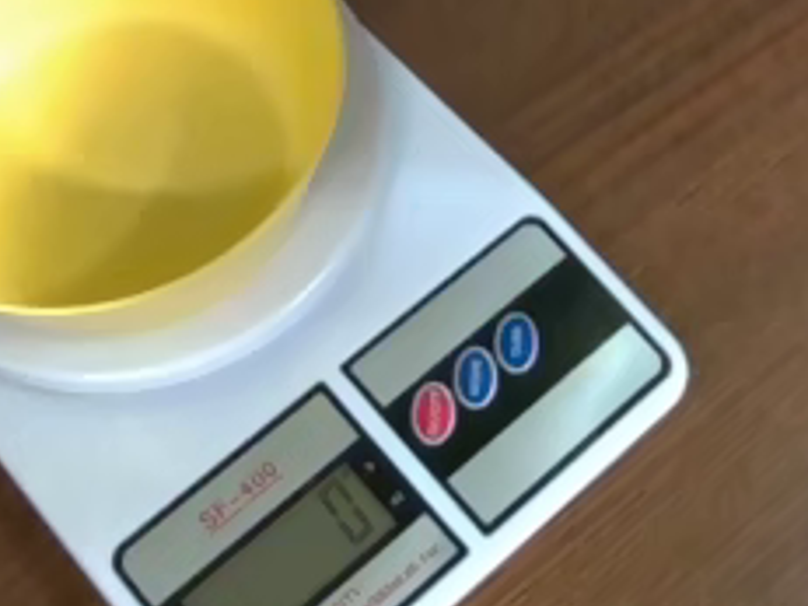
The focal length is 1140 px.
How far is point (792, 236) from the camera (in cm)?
32.7
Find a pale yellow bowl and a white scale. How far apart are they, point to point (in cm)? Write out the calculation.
Pale yellow bowl: at (71, 106), depth: about 29.7 cm
White scale: at (288, 460), depth: about 28.1 cm
Offset in the image plane: about 10.7 cm
Depth offset = 29.7 - 28.1 = 1.6 cm
Distance = sqrt(offset in the image plane^2 + depth offset^2) = sqrt(10.7^2 + 1.6^2) = 10.8 cm
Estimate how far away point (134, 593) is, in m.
0.271
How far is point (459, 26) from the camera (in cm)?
35.5
